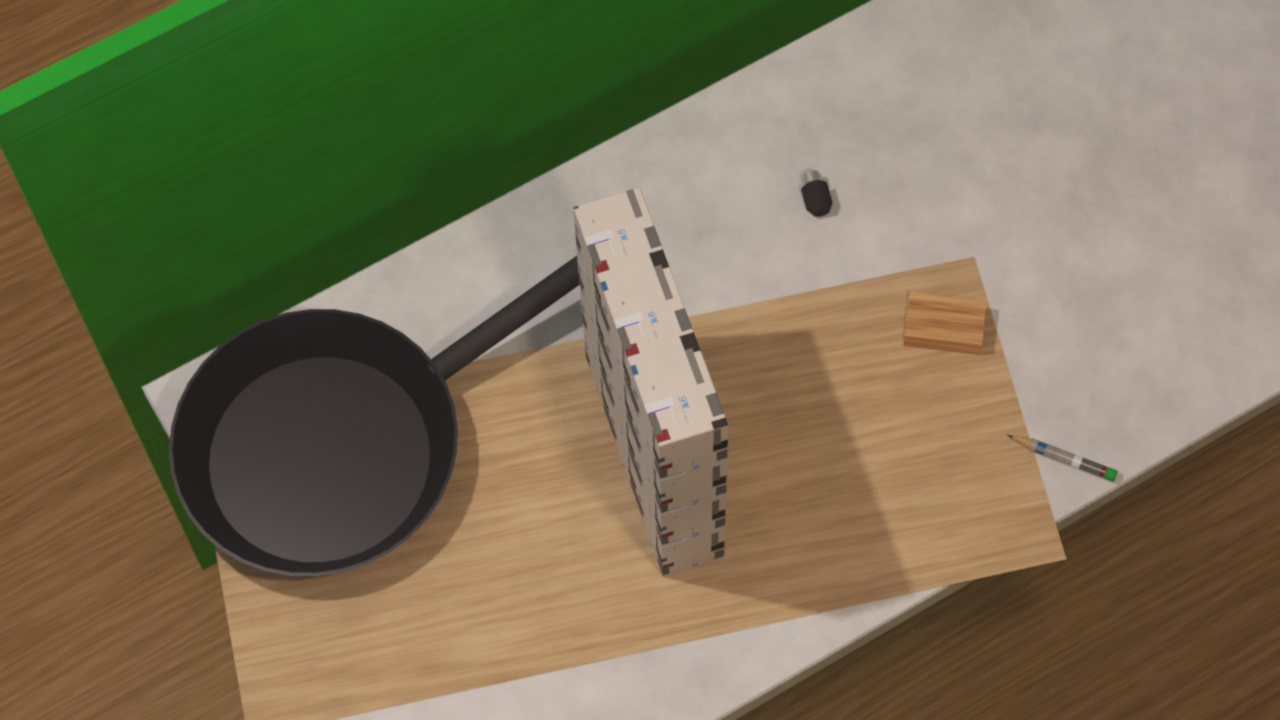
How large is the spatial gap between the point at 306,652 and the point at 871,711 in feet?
3.281

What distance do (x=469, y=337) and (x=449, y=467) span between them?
0.379 ft

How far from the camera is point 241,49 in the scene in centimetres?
233.3

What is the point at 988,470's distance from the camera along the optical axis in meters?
2.334

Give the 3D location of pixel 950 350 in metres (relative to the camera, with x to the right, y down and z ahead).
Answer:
(0.265, -0.008, 2.377)

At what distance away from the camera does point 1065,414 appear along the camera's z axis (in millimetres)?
2354

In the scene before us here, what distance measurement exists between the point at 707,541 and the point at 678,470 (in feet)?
0.580

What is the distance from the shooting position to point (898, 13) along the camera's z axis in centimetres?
251.6

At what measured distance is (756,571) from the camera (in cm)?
230.1

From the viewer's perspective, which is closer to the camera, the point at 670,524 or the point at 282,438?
the point at 670,524

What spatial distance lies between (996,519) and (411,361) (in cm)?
50.8

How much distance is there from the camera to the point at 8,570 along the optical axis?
319.8 cm

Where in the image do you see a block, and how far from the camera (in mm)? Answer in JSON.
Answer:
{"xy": [944, 323], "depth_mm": 2366}

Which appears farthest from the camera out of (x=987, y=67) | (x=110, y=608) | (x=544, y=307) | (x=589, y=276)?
(x=110, y=608)

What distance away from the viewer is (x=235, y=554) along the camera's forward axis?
2267 millimetres

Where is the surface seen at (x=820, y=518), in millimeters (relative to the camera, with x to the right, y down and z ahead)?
(150, 132, 2319)

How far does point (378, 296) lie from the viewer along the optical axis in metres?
2.410

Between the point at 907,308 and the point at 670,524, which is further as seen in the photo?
the point at 907,308

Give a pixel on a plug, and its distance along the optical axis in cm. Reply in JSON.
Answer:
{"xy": [816, 194], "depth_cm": 241.6}
